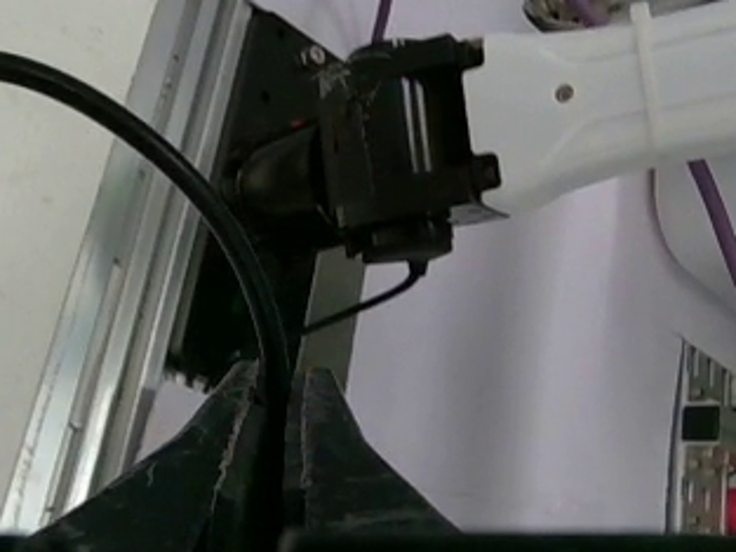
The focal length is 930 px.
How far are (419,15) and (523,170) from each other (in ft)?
0.918

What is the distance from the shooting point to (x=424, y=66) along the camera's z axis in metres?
0.353

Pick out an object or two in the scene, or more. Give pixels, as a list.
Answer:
- cord (29, 85)

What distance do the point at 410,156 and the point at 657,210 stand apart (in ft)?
1.565

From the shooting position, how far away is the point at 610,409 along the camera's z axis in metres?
0.699

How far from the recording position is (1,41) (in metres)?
0.384

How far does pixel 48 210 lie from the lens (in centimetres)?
38.8

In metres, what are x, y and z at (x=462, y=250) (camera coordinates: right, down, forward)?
(0.060, -0.016, 0.596)

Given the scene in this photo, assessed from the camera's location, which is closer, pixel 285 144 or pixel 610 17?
pixel 285 144

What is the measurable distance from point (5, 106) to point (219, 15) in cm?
14.4

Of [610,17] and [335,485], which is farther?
[610,17]

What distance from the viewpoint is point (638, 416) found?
0.730 meters

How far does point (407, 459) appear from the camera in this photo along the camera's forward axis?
1.748ft

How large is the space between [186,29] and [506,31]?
0.908 ft

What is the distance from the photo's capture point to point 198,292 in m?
0.431

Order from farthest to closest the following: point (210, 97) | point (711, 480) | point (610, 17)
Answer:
point (711, 480), point (610, 17), point (210, 97)

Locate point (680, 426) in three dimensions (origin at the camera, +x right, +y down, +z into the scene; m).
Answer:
(0.257, 0.124, 0.774)

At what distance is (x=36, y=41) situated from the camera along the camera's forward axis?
0.396m
